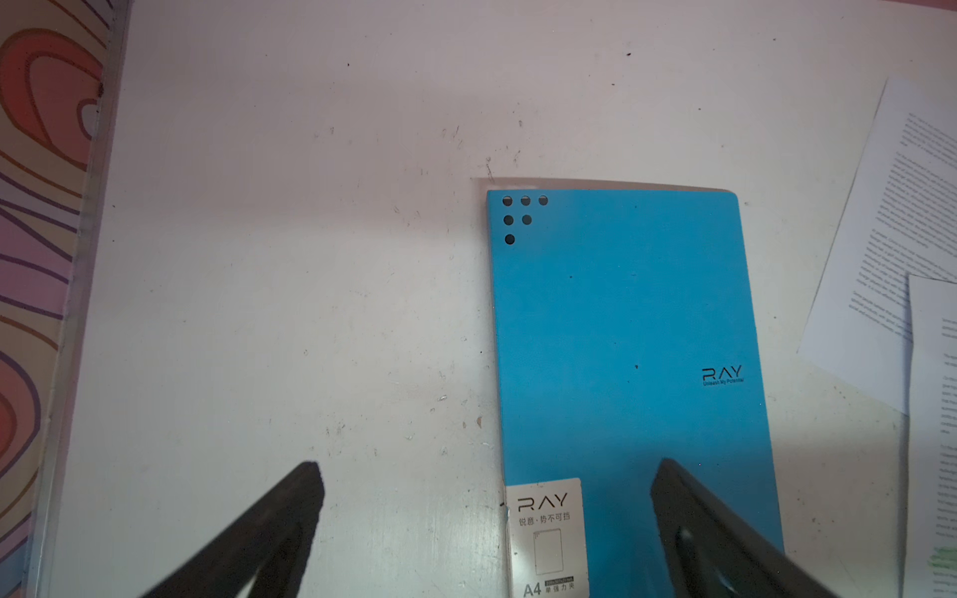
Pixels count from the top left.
- left or right to line up w/ the white label sticker?
- Right
- How far the fingers are from the blue folder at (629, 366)?
- 21.4 centimetres
- Suppose you drive the end effector forward by 15 centimetres. Would you still come up short of the white label sticker?
- No
